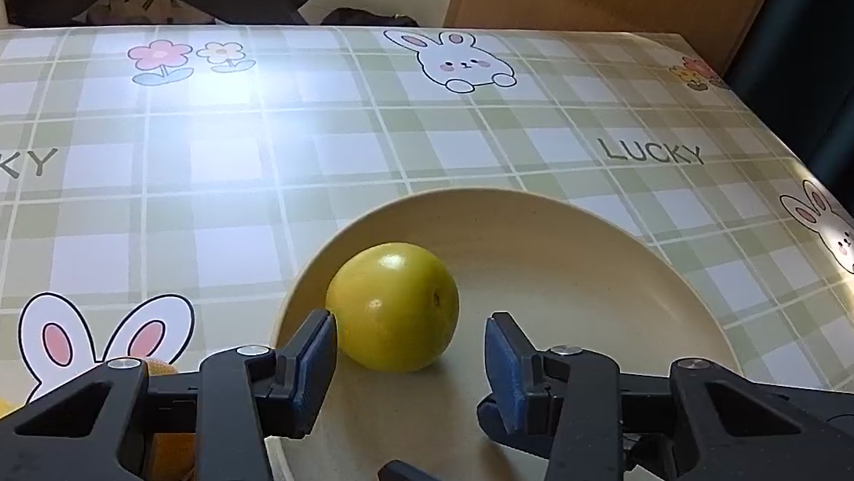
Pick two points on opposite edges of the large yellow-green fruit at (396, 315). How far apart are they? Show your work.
Real size ≈ 4.4 cm
Edge pixels: (375, 247), (414, 369)
Size in pixels = √((414 - 375)² + (369 - 247)²) = 128 px
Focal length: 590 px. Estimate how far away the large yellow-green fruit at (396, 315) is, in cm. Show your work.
Distance = focal length · real size / size in pixels = 590 · 4.4 / 128 = 20.3 cm
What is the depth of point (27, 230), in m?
0.222
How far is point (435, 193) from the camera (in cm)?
25.5
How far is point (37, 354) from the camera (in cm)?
18.5
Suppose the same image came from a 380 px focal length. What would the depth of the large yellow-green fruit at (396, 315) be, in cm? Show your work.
Distance = focal length · real size / size in pixels = 380 · 4.4 / 128 = 13.1 cm
